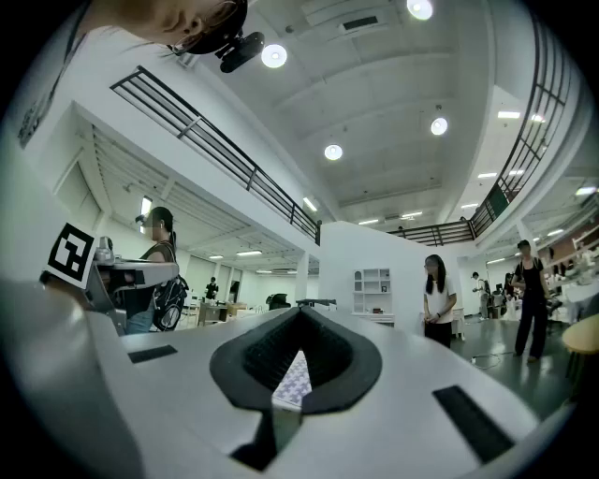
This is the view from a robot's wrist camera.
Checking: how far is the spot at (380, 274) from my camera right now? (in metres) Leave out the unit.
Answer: 3.439
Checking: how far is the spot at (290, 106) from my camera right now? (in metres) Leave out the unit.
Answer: 3.322
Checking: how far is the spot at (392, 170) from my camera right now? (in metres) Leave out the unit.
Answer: 4.958
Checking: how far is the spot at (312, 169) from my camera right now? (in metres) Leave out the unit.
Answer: 5.231
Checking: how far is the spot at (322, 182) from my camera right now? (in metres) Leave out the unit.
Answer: 5.918
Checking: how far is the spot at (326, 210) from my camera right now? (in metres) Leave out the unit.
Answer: 6.397
